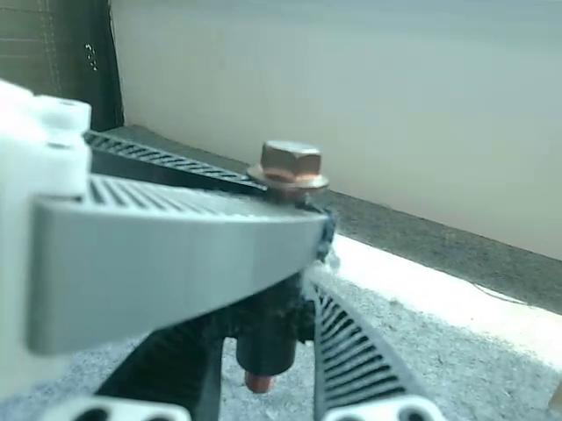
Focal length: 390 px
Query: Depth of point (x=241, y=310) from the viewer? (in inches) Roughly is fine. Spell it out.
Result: four inches
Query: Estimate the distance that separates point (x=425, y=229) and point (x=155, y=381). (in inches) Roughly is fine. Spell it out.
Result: seventeen inches
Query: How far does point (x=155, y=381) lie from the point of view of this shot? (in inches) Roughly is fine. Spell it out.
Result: three inches
